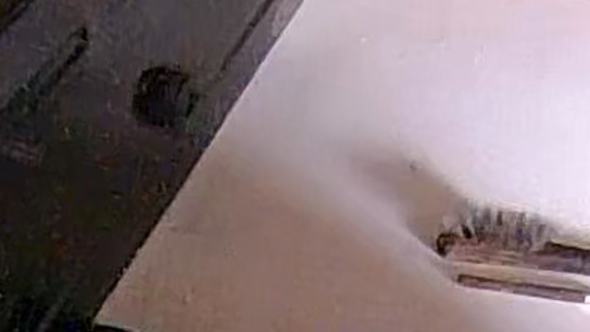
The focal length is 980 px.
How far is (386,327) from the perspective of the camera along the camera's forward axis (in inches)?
33.11

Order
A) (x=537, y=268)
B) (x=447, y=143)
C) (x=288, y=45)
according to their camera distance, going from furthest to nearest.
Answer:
(x=288, y=45), (x=447, y=143), (x=537, y=268)

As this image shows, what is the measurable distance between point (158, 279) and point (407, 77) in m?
0.379

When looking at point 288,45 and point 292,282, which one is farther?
point 288,45

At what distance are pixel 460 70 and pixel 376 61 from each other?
0.095m

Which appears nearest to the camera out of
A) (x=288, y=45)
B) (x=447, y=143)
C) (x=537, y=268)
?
(x=537, y=268)

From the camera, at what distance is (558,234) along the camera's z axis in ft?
2.896

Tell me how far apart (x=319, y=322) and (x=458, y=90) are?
0.349 meters

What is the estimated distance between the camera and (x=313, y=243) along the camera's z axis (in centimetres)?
90.0

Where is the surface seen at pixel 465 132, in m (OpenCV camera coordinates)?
(0.178, -0.035, 1.012)

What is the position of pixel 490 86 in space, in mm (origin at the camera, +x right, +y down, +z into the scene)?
(217, -88, 1073)

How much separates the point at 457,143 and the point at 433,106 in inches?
2.42

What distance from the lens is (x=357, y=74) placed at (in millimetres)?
1097

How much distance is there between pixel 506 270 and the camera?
86.7 cm

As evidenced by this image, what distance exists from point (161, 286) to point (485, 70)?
0.457 meters

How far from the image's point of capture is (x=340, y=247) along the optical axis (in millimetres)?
899

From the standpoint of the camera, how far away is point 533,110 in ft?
3.405

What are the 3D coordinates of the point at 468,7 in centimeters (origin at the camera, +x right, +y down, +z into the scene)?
(21.0, -19.2, 117.5)

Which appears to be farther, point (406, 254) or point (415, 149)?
point (415, 149)

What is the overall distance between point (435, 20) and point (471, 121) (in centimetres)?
18.5

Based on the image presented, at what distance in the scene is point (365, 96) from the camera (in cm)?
106.5

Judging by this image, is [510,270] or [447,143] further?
[447,143]

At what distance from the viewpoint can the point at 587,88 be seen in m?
1.058
